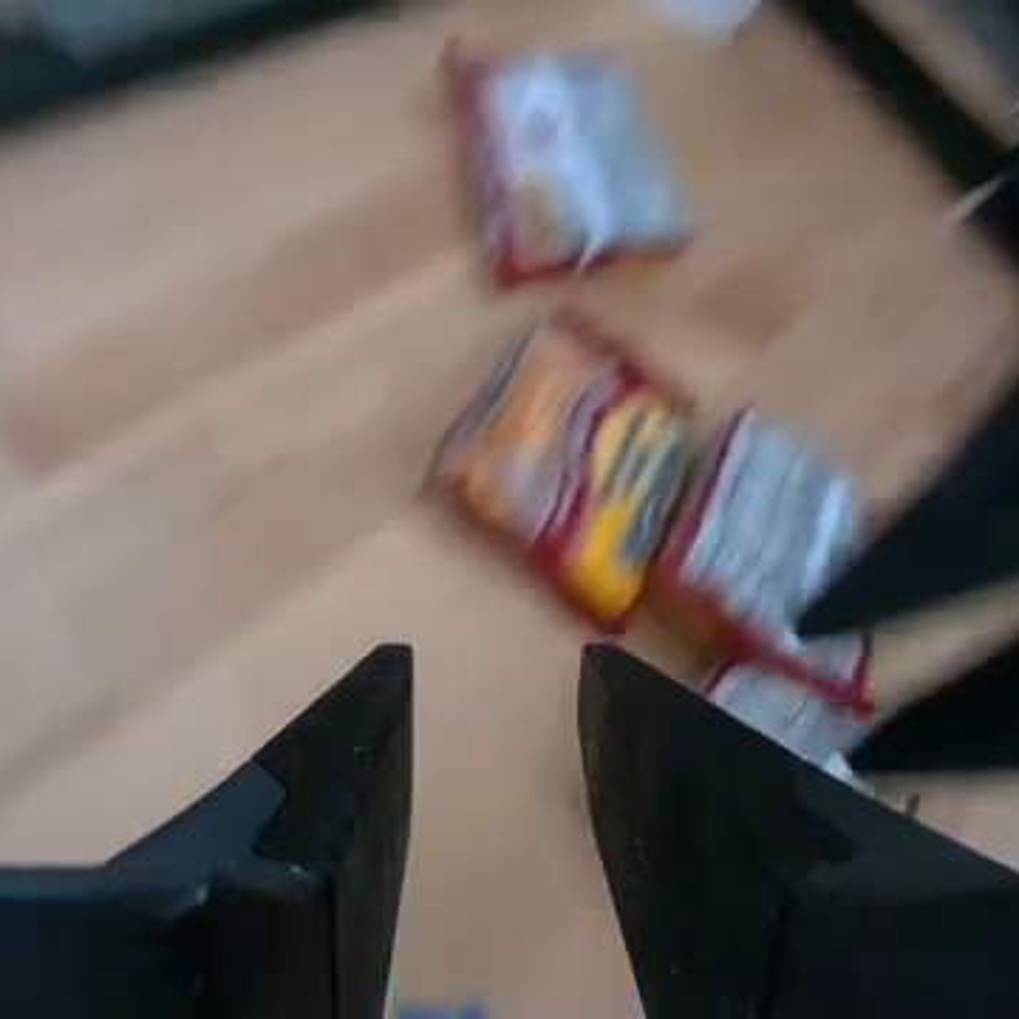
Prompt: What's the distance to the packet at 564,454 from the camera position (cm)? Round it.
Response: 40

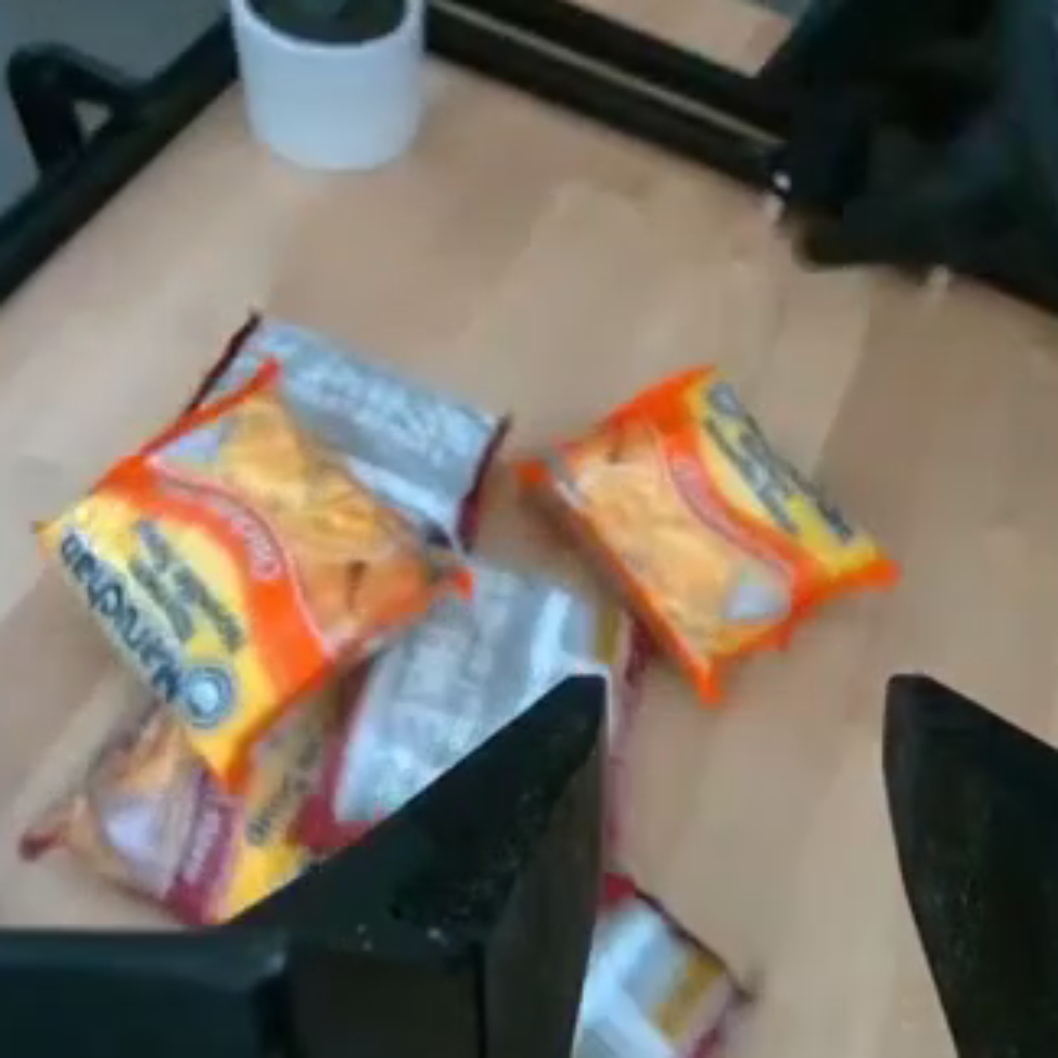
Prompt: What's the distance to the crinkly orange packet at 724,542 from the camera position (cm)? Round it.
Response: 45

